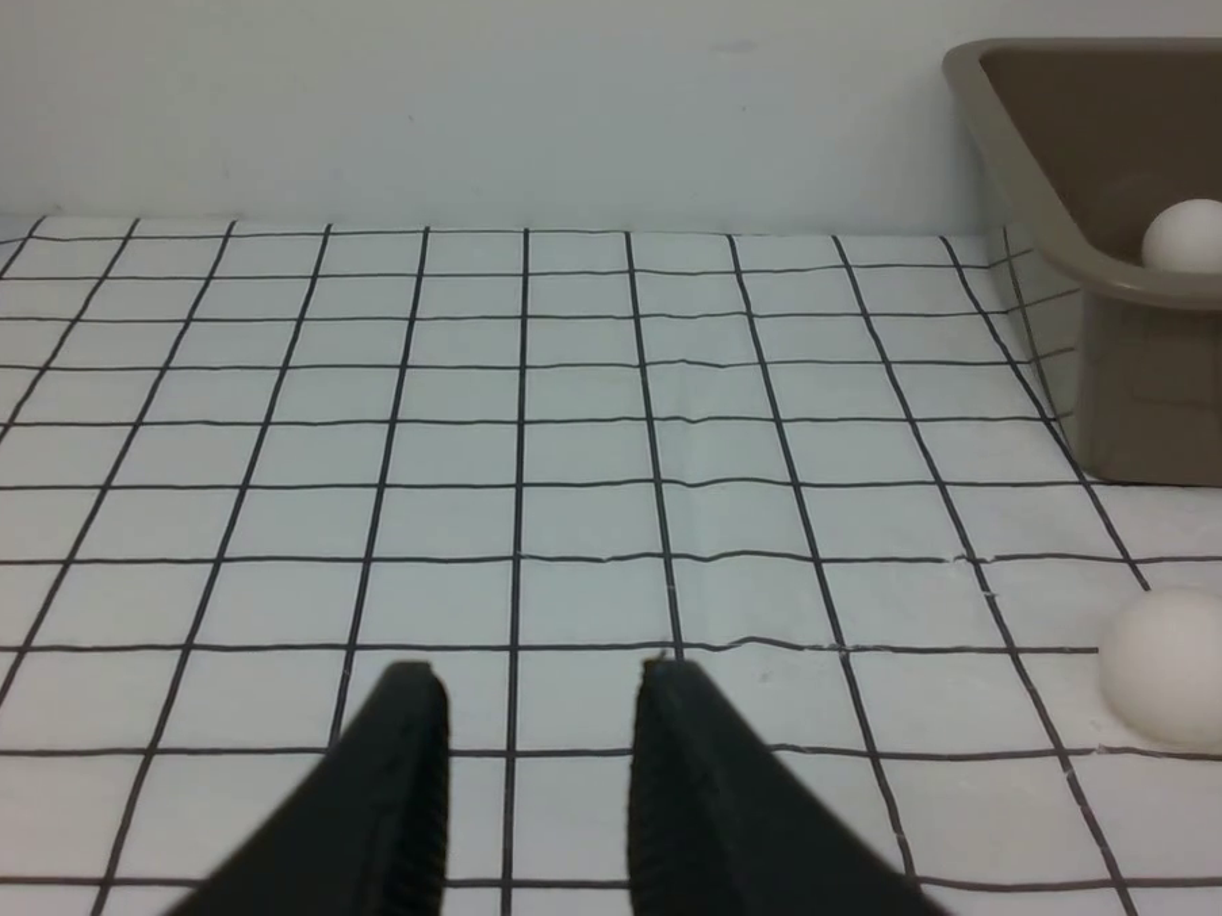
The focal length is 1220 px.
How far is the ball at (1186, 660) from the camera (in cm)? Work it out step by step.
Actual size ≈ 4.0 cm
Opposite edges: (1186, 590), (1186, 744)
Size in pixels = 744 − 590 = 154 px
Depth = focal length × actual size ÷ size in pixels = 1220 × 4.0 ÷ 154 = 31.7 cm
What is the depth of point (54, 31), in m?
0.545
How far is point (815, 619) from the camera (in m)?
0.351
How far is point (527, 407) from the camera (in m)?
0.447
